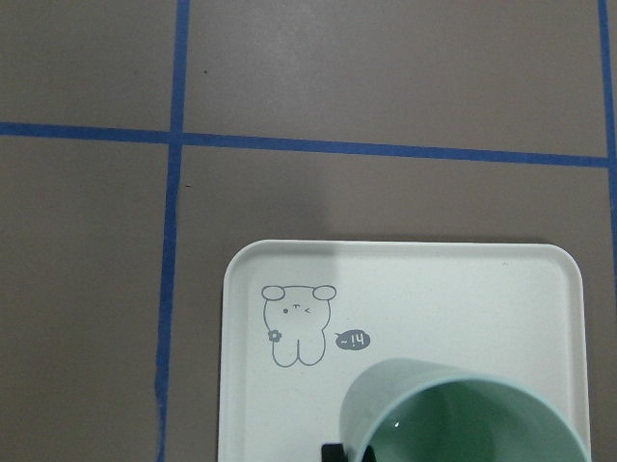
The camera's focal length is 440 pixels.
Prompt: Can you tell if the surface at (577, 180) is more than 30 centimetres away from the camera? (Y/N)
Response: Y

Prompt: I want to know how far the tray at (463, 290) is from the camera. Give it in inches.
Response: 14.2 inches

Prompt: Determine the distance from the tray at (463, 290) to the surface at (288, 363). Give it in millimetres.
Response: 152 millimetres

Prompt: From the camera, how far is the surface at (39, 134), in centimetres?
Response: 32.6 centimetres

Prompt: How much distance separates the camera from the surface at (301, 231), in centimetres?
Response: 34.9 centimetres

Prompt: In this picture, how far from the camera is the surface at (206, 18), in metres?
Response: 0.355 metres

